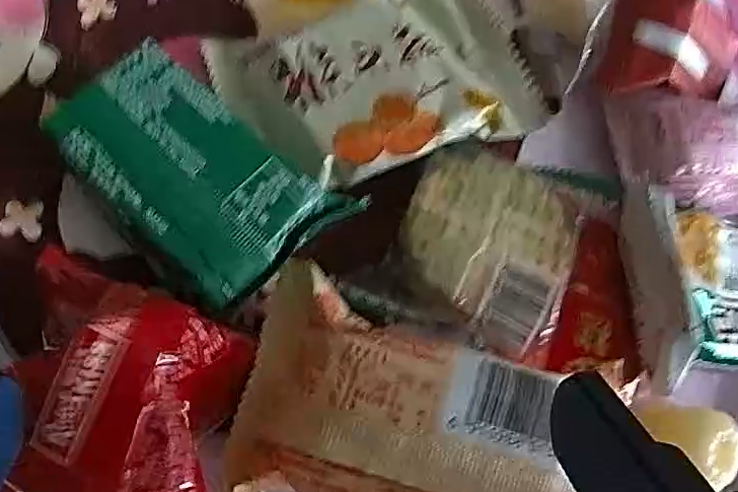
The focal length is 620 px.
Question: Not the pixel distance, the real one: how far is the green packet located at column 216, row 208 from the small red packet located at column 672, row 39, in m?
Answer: Roughly 0.167 m in a straight line.

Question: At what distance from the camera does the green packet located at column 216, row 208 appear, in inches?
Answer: Roughly 6.1 in from the viewpoint.

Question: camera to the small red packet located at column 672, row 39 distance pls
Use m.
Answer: Close to 0.184 m.

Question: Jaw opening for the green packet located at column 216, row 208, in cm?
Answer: Approximately 4.0 cm.

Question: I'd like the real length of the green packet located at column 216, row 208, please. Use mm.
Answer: I'd guess 70 mm.

